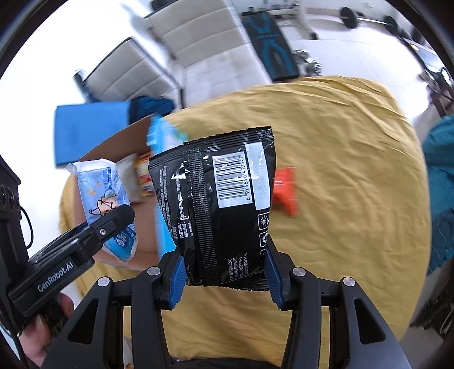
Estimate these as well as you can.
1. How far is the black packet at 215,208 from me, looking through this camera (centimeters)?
about 9.9 centimeters
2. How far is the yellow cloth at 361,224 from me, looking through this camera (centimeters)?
about 22.7 centimeters
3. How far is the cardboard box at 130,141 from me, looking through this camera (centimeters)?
about 31.4 centimeters
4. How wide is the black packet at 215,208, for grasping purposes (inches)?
about 2.5 inches
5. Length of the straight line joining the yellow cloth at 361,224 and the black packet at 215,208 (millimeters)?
about 275 millimeters
